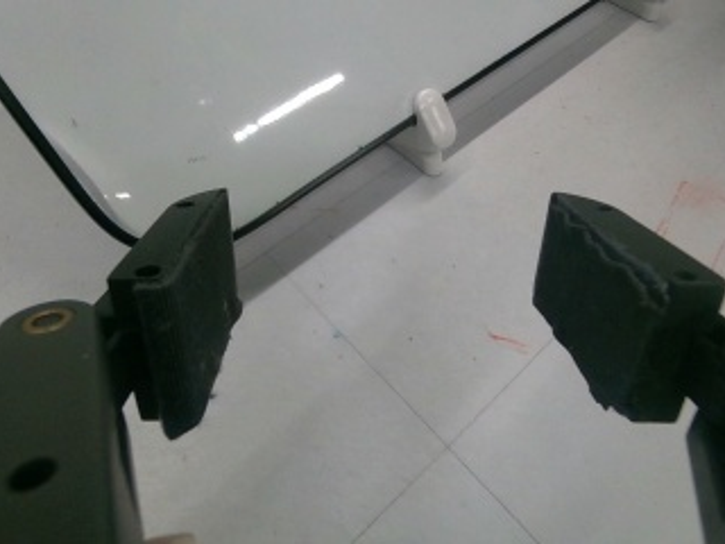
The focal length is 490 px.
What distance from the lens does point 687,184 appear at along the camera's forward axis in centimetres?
20.6

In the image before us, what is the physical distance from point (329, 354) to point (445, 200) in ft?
0.259

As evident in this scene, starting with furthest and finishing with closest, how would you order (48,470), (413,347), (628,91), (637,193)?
(628,91) > (637,193) > (413,347) > (48,470)

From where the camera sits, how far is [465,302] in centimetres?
17.4

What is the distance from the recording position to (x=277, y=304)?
172 mm

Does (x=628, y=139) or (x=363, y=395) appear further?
(x=628, y=139)

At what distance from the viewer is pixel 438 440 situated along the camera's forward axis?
150 mm

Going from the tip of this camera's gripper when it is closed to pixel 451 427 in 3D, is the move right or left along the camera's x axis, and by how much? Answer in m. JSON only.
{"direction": "right", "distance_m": 0.024}

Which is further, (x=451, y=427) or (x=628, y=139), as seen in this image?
(x=628, y=139)

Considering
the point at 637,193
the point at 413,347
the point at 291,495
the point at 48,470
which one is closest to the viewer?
the point at 48,470

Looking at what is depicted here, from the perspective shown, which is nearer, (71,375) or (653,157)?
(71,375)

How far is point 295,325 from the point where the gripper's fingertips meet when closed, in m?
0.070

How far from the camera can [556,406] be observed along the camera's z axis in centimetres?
15.6

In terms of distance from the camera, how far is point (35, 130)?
0.405 ft

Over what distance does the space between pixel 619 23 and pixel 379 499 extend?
26.8cm

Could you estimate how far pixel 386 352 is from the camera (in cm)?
16.4

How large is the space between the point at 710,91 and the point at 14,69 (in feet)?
0.923

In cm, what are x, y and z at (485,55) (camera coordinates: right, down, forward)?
(4.9, -8.7, 19.7)

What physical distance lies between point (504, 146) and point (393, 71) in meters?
0.066

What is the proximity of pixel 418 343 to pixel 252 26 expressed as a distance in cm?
11.3

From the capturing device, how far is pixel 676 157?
8.42 inches

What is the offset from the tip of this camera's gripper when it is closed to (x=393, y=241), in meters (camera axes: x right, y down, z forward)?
(0.008, -0.007, 0.079)

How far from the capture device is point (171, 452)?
14.6 cm

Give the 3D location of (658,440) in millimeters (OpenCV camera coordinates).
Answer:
(91, 52, 151)

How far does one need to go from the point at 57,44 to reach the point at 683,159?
234 mm

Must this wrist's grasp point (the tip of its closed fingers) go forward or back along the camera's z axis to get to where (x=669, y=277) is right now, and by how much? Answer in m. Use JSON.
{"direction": "back", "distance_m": 0.031}

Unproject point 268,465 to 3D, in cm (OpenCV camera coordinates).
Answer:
(-2.8, 5.7, 14.5)
